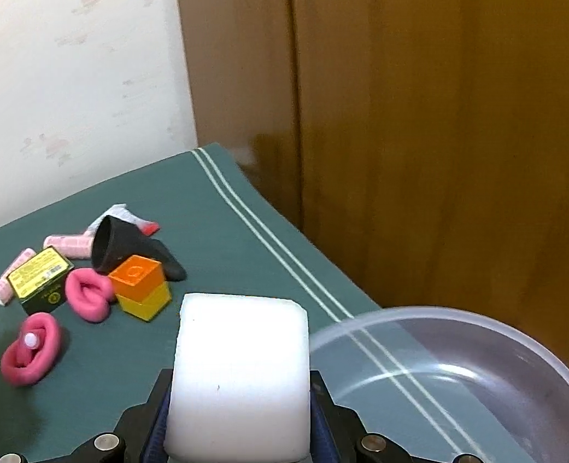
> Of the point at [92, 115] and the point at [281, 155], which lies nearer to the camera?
the point at [281, 155]
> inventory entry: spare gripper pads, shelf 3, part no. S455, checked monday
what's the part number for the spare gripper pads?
the part number is S455.
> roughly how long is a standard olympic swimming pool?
50 metres
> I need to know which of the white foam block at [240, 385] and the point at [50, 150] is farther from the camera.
the point at [50, 150]
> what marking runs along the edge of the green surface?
a pair of thin pale lines
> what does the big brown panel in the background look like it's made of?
it looks like it's made of wood.
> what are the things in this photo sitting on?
a dark green mat or tabletop
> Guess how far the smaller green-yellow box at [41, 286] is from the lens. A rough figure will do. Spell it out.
twenty-five centimetres
